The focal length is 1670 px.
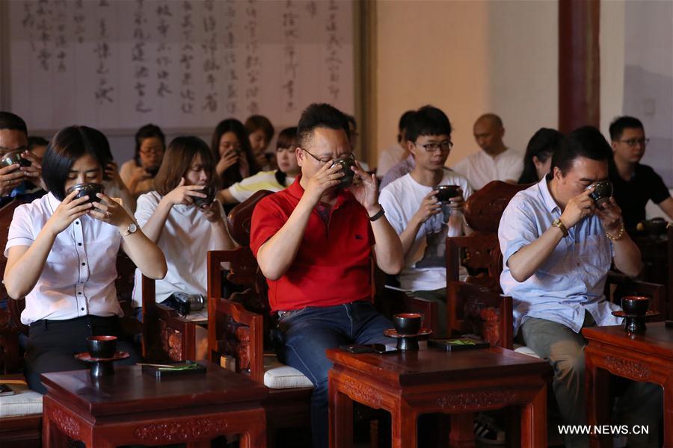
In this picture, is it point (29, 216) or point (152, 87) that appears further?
point (152, 87)

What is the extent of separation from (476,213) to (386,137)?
6192 mm

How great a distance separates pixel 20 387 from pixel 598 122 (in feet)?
16.7

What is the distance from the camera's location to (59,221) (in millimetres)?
4045

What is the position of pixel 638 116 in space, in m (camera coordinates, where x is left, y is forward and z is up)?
(-1.57, 8.67, 0.56)

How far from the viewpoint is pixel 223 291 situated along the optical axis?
556 cm

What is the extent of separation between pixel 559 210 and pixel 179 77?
6065 millimetres

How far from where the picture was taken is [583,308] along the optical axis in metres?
4.96

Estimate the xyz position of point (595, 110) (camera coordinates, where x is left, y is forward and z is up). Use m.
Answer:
(-1.35, 8.66, 0.59)

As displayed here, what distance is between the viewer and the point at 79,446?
4082mm

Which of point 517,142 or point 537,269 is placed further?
point 517,142

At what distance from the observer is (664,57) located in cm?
838

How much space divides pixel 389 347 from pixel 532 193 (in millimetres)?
1276

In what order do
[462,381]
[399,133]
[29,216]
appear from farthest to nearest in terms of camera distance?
[399,133], [29,216], [462,381]

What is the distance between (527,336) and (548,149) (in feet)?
4.90

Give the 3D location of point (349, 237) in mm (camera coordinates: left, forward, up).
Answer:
(-38, 4793, -38)

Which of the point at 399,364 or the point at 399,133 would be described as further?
the point at 399,133

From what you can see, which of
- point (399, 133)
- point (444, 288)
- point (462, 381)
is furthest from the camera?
point (399, 133)

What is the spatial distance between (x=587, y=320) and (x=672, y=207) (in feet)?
7.30

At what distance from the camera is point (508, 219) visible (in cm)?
503

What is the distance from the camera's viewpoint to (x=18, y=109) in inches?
396

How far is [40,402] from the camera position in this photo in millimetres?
3995

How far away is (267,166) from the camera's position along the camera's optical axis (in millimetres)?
8973
